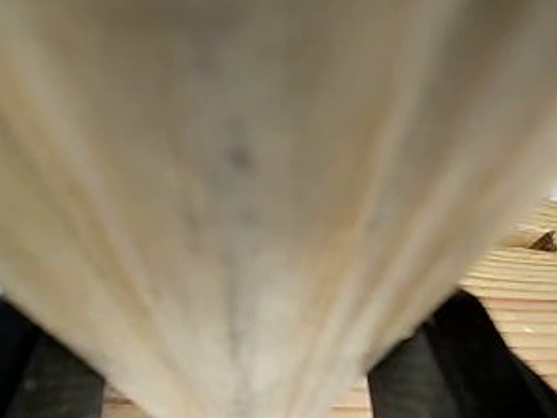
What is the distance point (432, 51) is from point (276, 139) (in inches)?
0.63

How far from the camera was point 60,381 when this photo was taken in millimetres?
65

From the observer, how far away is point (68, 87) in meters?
0.053

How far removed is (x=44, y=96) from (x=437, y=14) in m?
0.037

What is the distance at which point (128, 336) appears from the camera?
6.7 cm

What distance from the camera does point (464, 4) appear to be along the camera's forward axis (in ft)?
0.169

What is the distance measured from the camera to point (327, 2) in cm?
4.9

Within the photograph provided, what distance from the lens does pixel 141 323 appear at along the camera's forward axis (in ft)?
0.216

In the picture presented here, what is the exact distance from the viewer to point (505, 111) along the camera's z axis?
5.9cm

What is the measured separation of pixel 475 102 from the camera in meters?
0.057

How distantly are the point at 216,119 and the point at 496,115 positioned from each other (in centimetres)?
2.8

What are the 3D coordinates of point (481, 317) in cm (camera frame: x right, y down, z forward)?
(2.3, 1.2, 6.5)

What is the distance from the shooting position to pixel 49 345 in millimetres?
63

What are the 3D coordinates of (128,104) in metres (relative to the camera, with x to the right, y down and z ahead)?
(-0.014, -0.010, 0.053)

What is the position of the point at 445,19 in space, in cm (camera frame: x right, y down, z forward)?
(1.5, -1.7, 5.2)
